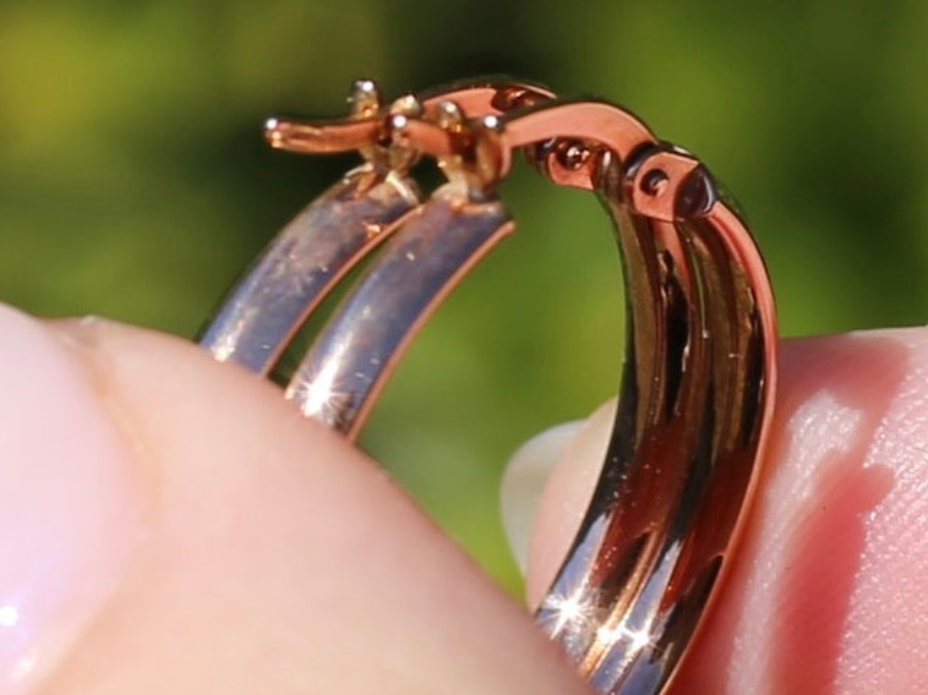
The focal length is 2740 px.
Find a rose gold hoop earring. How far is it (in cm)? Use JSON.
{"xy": [665, 341], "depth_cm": 7.9}
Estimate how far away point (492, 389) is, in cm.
11.2
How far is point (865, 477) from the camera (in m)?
0.083
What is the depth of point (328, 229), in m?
0.068
